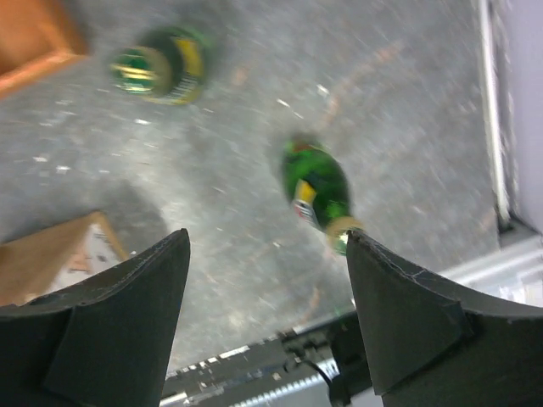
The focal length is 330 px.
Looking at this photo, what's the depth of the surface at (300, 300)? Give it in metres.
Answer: I'd estimate 0.495m.
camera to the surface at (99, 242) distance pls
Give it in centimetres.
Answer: 39.1cm from the camera.
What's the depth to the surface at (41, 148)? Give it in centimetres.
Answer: Close to 37.2cm.
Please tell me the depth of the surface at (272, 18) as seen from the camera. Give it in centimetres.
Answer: About 34.5cm from the camera.
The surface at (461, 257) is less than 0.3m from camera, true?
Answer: No
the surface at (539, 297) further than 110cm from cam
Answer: No
